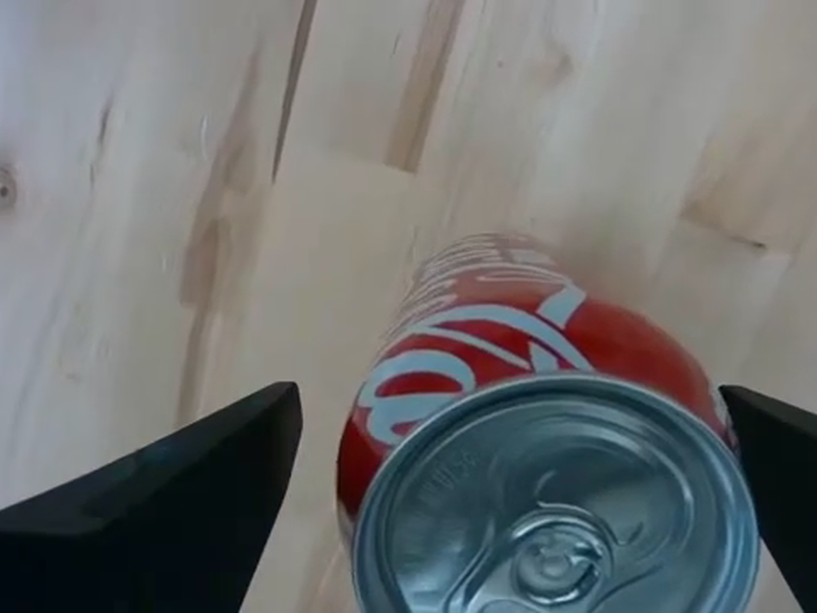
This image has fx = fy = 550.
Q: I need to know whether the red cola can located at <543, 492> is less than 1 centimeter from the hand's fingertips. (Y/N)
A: N
